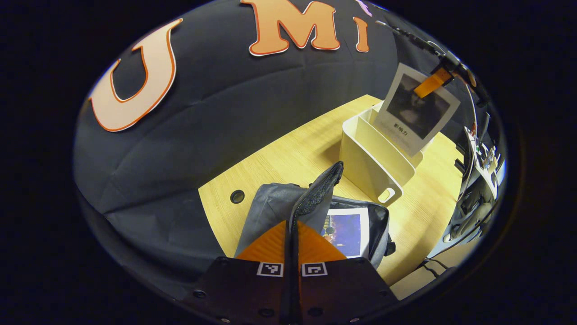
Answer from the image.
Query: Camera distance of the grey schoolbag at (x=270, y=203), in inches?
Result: 15.8 in
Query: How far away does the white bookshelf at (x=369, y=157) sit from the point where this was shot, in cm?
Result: 31.6 cm
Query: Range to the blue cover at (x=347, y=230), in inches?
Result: 12.6 in
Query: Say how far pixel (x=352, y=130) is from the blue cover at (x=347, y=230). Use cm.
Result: 32.7 cm
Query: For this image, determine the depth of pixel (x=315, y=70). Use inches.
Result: 16.7 in
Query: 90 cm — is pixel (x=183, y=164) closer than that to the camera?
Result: Yep
